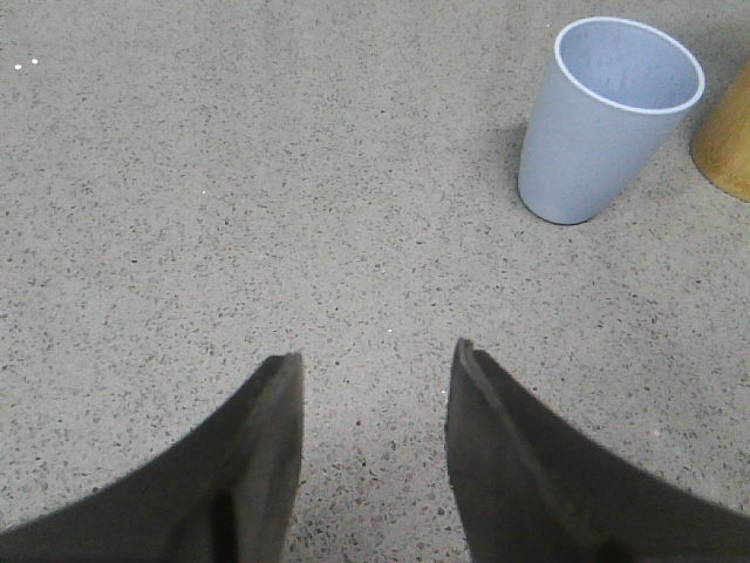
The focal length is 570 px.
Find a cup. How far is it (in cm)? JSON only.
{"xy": [621, 82], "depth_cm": 33.9}
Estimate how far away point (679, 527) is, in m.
0.061
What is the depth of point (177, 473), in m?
0.073
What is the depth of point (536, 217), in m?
0.372
